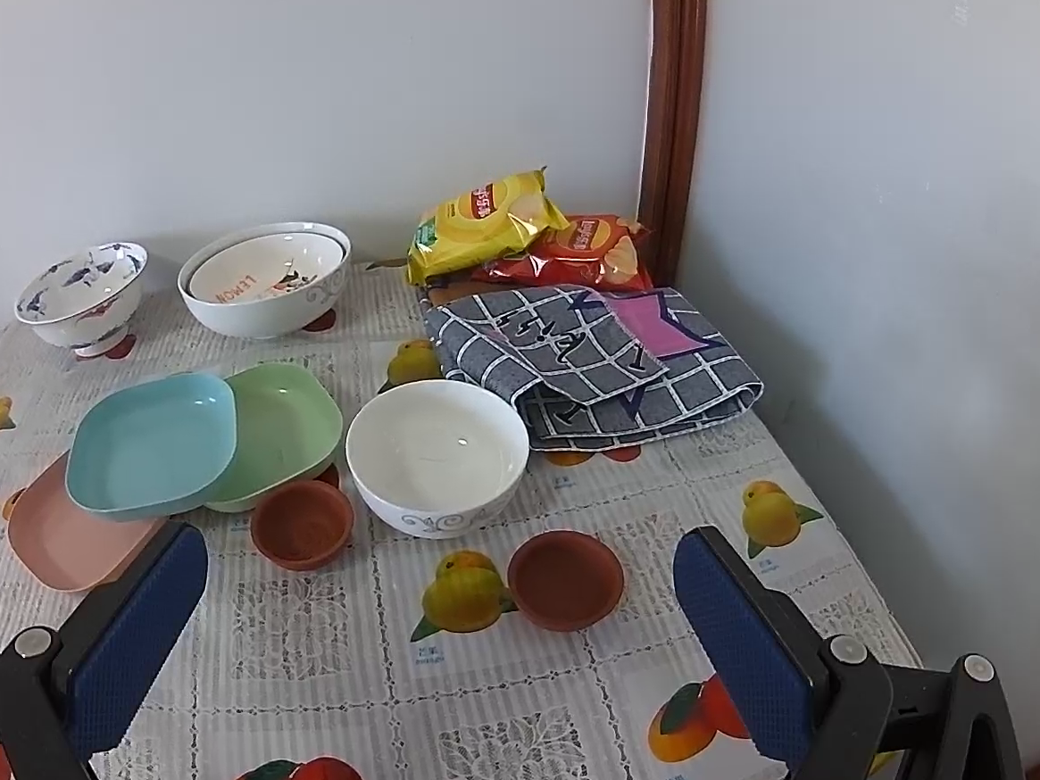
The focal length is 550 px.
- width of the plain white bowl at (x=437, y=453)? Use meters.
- 0.122 m.
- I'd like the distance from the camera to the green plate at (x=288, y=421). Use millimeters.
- 467 mm.
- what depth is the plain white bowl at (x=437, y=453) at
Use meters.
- 0.404 m.
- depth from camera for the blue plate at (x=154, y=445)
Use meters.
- 0.402 m.
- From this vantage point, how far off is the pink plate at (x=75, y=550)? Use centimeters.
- 35.0 cm.
